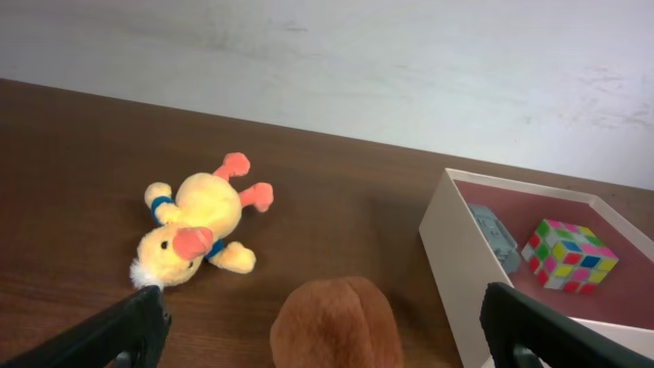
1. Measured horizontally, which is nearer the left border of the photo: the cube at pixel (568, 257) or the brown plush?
The brown plush
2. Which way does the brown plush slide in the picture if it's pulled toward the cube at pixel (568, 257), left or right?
Right
